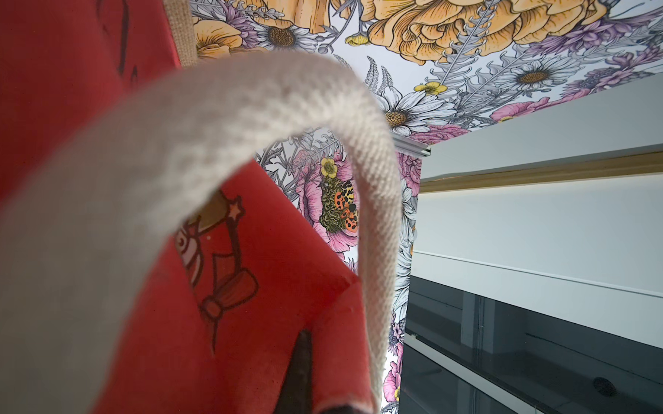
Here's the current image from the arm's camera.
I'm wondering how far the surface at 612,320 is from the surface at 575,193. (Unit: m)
approx. 0.602 m

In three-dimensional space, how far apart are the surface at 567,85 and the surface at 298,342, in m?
approx. 0.753 m

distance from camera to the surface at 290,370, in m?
approx. 0.071 m

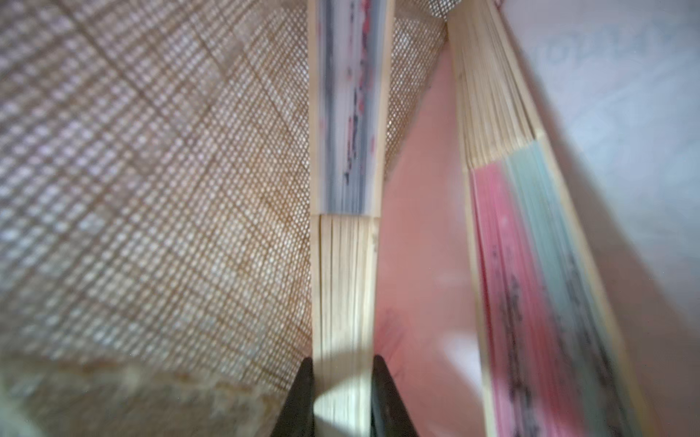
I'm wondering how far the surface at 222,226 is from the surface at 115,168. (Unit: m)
approx. 0.028 m

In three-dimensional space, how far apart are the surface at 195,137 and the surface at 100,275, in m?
approx. 0.041 m

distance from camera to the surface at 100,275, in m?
approx. 0.061 m

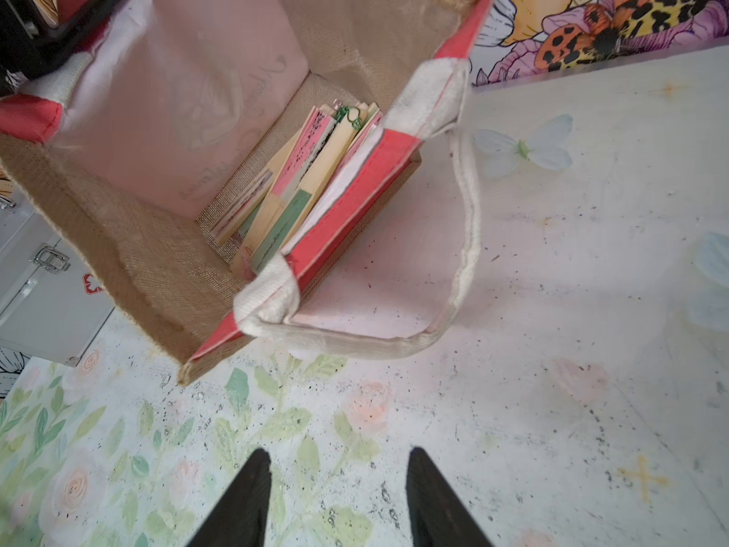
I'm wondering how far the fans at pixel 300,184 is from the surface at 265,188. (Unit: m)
approx. 0.042 m

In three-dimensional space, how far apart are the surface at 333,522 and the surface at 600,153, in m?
approx. 0.426 m

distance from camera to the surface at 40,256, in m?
approx. 0.396 m

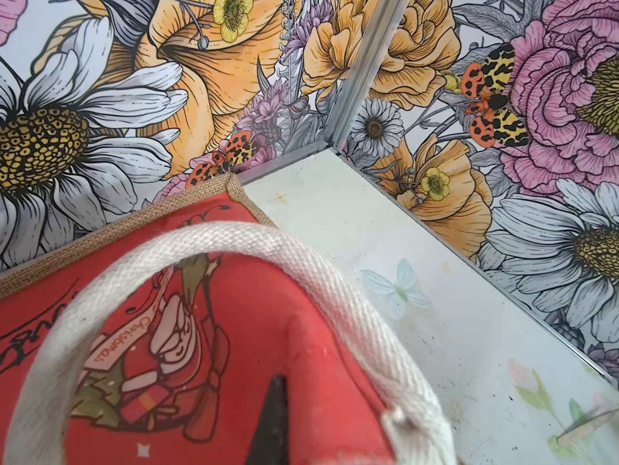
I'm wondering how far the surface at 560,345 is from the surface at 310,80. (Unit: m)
approx. 0.585 m

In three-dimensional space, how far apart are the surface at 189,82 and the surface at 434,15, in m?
approx. 0.446 m

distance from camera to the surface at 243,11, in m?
approx. 0.381 m

